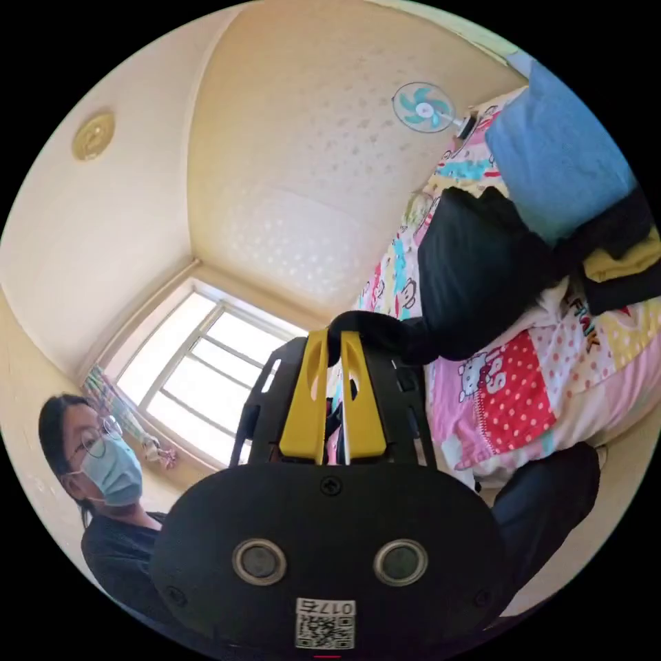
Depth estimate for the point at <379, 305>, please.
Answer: Maybe 132.0 cm.
